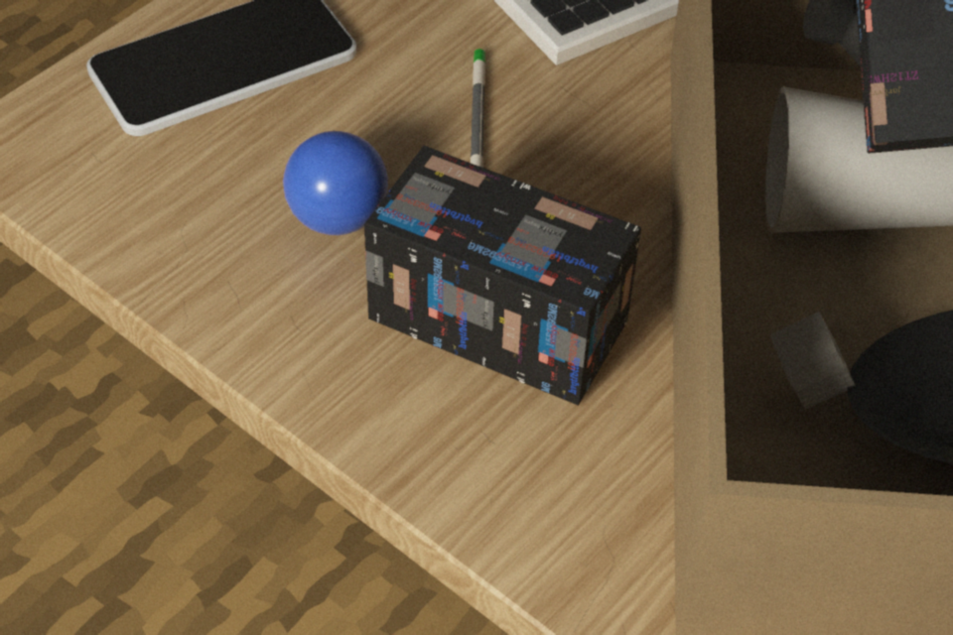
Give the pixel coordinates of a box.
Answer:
(500, 273)

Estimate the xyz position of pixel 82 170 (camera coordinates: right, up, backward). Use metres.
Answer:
(-0.224, 0.084, -0.936)

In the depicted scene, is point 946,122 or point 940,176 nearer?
point 946,122

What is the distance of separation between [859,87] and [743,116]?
78mm

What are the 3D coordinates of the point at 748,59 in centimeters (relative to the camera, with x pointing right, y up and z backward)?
(16.5, 15.7, -99.8)

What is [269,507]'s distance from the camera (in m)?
1.818

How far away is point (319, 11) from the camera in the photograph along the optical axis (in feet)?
3.329

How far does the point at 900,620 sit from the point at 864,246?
0.250 metres

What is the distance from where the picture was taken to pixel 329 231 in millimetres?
885

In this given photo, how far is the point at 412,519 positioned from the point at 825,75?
1.309 feet

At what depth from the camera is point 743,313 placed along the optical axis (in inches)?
34.47

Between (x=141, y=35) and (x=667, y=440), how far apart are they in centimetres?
42.4

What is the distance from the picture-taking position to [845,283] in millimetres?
890

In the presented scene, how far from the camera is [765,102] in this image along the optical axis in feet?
3.213

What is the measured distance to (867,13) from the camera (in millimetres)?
787

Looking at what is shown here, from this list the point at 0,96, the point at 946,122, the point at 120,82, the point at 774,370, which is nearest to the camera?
the point at 946,122

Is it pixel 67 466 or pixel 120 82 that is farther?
pixel 67 466

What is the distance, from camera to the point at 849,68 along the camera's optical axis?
99.8 centimetres

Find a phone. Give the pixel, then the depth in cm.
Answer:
(217, 62), 98.4 cm
